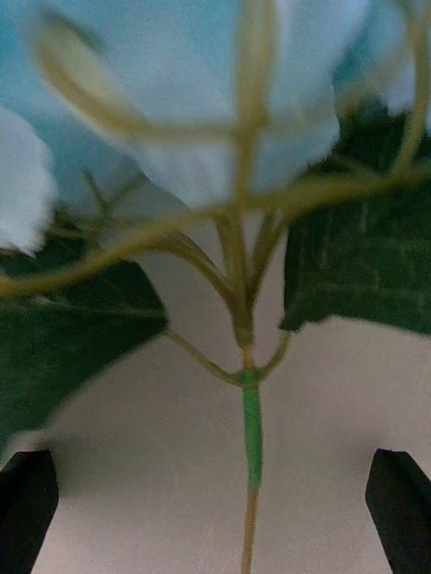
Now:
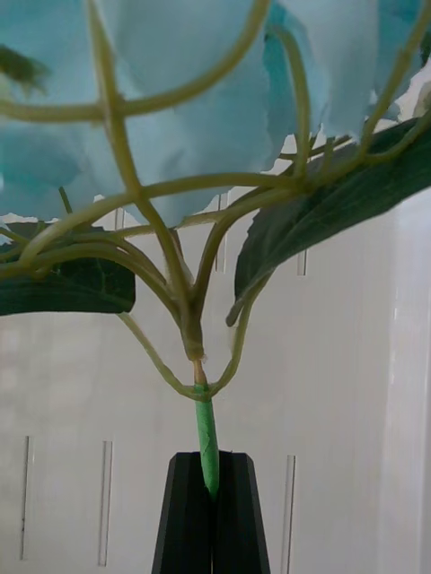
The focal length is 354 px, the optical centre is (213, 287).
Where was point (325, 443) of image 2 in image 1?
out of view
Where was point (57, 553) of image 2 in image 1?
out of view
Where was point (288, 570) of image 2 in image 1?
out of view
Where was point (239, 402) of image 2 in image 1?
out of view
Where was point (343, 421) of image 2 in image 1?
out of view
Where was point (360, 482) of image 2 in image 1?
out of view
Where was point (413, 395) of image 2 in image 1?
out of view
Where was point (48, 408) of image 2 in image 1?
out of view
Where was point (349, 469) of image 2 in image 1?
out of view
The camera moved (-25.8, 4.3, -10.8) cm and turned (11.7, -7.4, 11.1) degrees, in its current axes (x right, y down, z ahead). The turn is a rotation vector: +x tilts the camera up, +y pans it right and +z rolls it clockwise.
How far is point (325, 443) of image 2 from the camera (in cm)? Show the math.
Match in image 1: out of view, so can't triangulate
Depth by eye ≈ 20.3 cm
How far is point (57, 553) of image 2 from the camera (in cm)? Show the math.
Match in image 1: out of view, so can't triangulate
Depth by eye ≈ 20.9 cm
